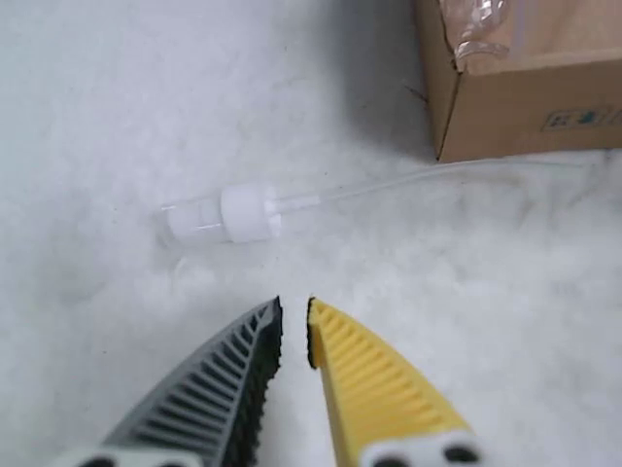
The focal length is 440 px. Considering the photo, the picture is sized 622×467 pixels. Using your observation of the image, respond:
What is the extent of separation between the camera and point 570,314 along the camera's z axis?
0.150 m

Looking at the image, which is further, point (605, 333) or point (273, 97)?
point (273, 97)

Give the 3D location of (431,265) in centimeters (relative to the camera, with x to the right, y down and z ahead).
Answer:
(4.4, 1.1, 16.1)

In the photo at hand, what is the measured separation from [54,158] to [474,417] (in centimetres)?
20.1

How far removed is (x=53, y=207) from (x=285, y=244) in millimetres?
103

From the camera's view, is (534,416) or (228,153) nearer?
(534,416)

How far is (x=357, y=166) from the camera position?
17.9cm

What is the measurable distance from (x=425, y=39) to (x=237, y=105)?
0.085m

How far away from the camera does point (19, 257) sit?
0.182 meters

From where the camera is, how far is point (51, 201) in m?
0.190

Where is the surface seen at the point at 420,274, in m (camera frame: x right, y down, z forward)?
(0.040, 0.015, 0.160)

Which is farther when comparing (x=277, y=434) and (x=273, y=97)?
(x=273, y=97)

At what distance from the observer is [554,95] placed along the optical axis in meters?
0.137

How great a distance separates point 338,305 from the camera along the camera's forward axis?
0.160 m

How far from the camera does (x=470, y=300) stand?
0.155m

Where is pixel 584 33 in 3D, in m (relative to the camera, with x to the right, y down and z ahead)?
(0.114, -0.084, 0.184)

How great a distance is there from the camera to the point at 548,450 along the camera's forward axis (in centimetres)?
13.6

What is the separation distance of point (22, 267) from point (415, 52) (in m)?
0.190

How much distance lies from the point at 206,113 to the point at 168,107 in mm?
19

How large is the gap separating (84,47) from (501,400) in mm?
242

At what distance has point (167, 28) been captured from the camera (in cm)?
21.8
